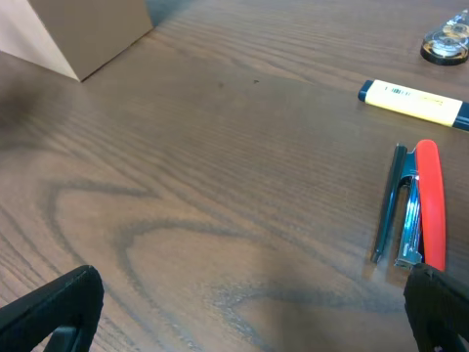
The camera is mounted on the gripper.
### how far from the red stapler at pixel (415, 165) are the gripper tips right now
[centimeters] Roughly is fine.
That's about 18 cm.

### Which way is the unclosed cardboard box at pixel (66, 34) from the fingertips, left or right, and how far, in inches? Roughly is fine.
Just about 8 in to the left.

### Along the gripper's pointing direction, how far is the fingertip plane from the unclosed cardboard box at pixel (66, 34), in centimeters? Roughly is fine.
31 cm from the fingertips.

